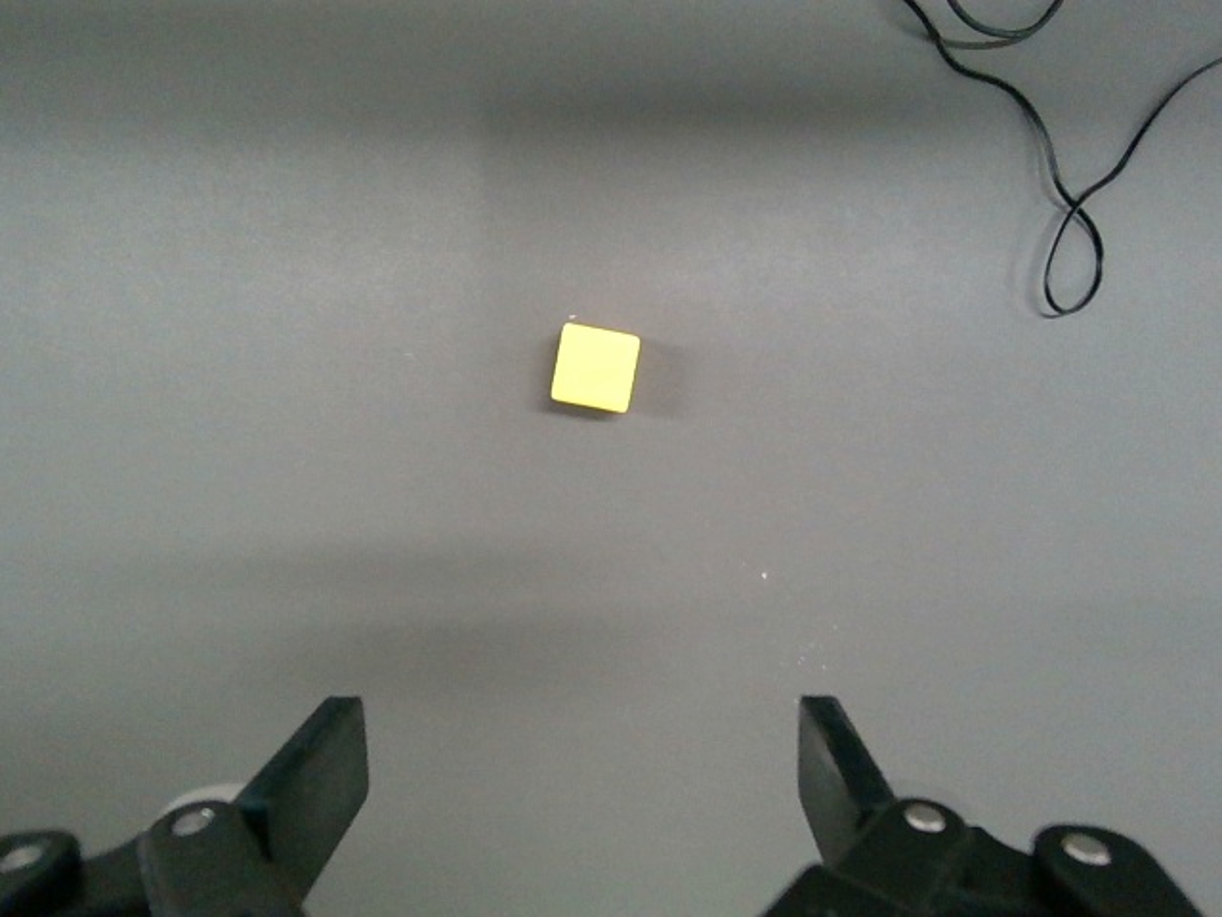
the block at (596, 362) width (real) = 5.1 cm
distance camera to the block at (596, 362) = 47.0 cm
